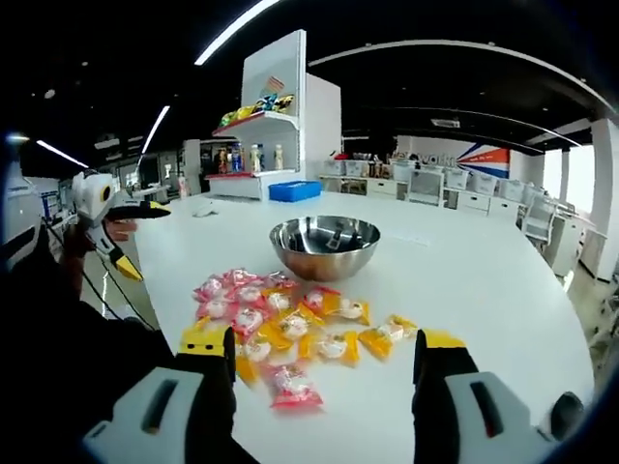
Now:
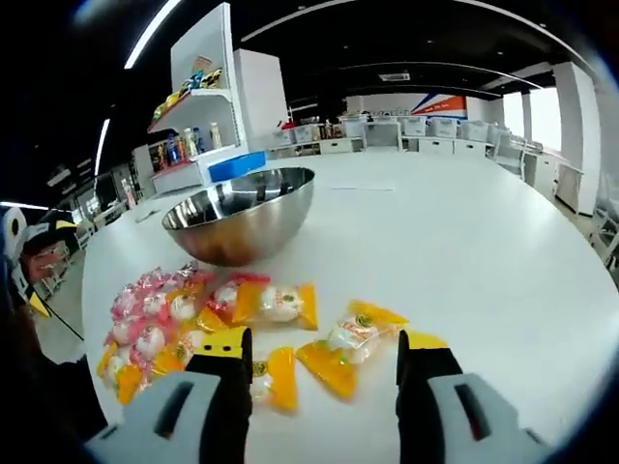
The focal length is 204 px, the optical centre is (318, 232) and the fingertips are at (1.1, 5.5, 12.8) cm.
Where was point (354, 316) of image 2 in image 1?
[392, 320]
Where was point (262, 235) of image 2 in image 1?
[342, 270]
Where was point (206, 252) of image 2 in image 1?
[302, 270]
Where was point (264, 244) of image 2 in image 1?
[341, 275]
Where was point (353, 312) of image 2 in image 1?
[392, 319]
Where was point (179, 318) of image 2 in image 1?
[277, 307]
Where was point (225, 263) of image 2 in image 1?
[312, 279]
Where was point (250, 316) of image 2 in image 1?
[332, 312]
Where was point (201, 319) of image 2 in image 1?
[298, 309]
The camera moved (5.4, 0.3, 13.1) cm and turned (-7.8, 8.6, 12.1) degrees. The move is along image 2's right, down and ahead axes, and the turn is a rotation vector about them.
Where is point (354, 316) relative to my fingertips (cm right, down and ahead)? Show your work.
Match in image 1: (392, 320)
Lens distortion: too large to triangulate
Estimated depth ~ 13.8 cm
Right of the camera ~ 2.6 cm
Down from the camera ~ 6.1 cm
From the fingertips = (right, down, depth) - fingertips = (2.6, 6.1, 13.8) - (1.1, 5.5, 12.8) = (1.5, 0.6, 1.0) cm
Is that point where the fingertips would close? maybe
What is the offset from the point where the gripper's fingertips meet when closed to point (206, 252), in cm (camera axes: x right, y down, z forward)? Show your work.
Match in image 1: (302, 270)
Lens distortion: too large to triangulate
Estimated depth ~ 17.5 cm
Right of the camera ~ -10.8 cm
Down from the camera ~ 1.9 cm
From the fingertips = (right, down, depth) - fingertips = (-10.8, 1.9, 17.5) - (1.1, 5.5, 12.8) = (-11.9, -3.6, 4.7) cm
Is that point where the fingertips would close? no
